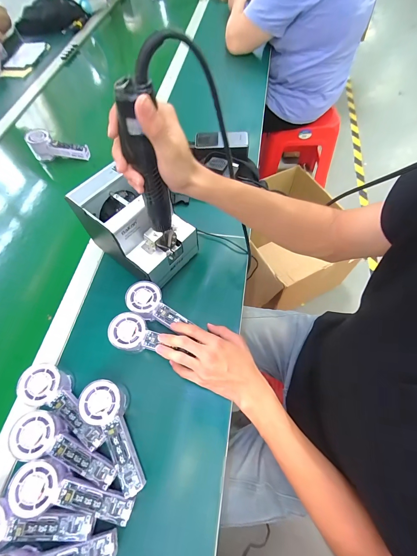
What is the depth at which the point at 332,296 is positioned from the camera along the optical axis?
4.308 feet

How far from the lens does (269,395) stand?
0.390 metres

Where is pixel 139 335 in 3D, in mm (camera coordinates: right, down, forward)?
(-109, 91, 417)

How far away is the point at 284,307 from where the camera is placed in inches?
53.88

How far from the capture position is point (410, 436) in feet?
0.713

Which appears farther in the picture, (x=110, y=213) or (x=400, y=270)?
(x=110, y=213)

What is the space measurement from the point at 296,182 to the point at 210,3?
0.821m

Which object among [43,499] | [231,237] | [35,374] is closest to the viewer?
[43,499]

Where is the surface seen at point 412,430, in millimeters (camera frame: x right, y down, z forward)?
(165, 124, 215)

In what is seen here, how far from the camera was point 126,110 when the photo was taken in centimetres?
24.2

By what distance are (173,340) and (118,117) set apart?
0.964 feet

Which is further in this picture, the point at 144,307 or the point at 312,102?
the point at 312,102

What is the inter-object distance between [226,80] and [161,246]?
37.89 inches

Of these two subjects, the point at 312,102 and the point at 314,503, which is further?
the point at 312,102

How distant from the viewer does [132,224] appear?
422mm

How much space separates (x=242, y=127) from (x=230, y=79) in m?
0.215

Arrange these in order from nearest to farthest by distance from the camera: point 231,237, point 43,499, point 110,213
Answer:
1. point 43,499
2. point 110,213
3. point 231,237

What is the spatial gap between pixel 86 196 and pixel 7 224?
14.05 inches

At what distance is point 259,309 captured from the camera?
27.28 inches

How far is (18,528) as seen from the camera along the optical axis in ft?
1.039

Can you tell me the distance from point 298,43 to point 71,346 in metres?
1.192

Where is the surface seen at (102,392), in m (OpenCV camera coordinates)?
(-0.149, 0.162, 0.373)

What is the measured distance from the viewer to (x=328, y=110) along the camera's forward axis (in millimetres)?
1209
